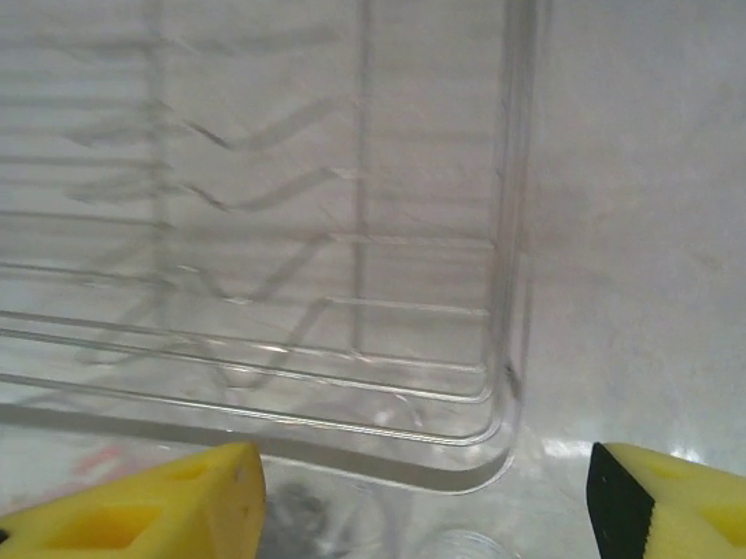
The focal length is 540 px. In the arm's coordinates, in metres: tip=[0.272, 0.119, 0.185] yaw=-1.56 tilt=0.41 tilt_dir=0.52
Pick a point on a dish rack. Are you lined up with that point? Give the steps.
Dish rack: at (257, 139)
Going straight down, the gripper lands at: (499, 301)
Error right in the image ≈ -0.126 m
Error up in the image ≈ 0.084 m
Image right, in the arm's axes = (cos(yaw), sin(yaw)) = (cos(-1.56), sin(-1.56)) = (0.011, -1.000)
Image up, in the arm's axes = (-sin(yaw), cos(yaw)) = (1.000, 0.011)
Move = error right × image right + error up × image up = -0.126 × (0.011, -1.000) + 0.084 × (1.000, 0.011) = (0.083, 0.127) m
Target = tip + move = (0.272, 0.119) + (0.083, 0.127) = (0.355, 0.246) m
Distance to move = √(0.083² + 0.127²) = 0.152 m
Lined up (within 0.02 m)? 0.152 ≥ 0.02, so no
